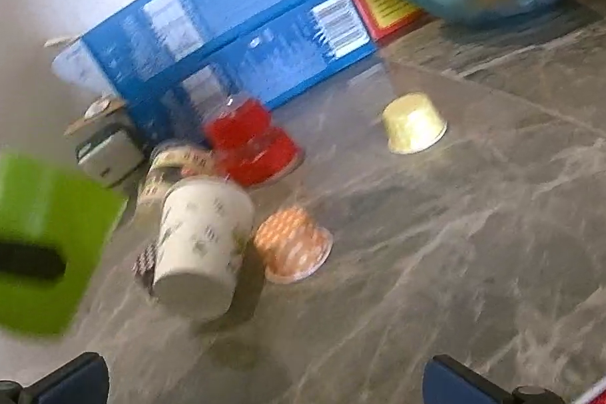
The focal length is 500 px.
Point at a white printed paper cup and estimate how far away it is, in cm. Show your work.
Position in the image: (207, 215)
Edges: (183, 315), (218, 178)
Size in pixels = √((218 − 183)² + (315 − 178)²) = 141 px
True size ≈ 9.9 cm
Depth = focal length × true size ÷ size in pixels = 500 × 9.9 ÷ 141 = 35.1 cm
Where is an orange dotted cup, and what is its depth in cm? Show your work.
Position in the image: (292, 245)
Edges: (283, 210), (306, 277)
Size in pixels = √((306 − 283)² + (277 − 210)²) = 71 px
True size ≈ 4.8 cm
Depth = focal length × true size ÷ size in pixels = 500 × 4.8 ÷ 71 = 33.8 cm
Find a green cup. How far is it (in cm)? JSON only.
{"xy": [40, 203], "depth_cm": 20.4}
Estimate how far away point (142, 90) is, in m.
0.561
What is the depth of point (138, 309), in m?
0.400
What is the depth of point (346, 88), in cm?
53.5
